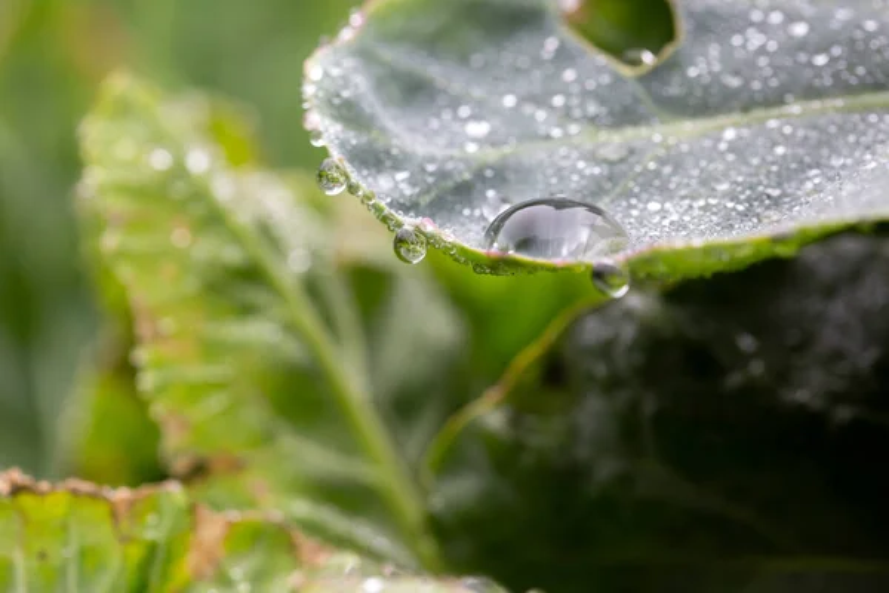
distance from camera to the green leaf at <268, 329> = 11.7 cm
distance camera to the round water bead at <556, 230> = 8.7 cm
the surface at <713, 208> range from camera = 8.6 cm
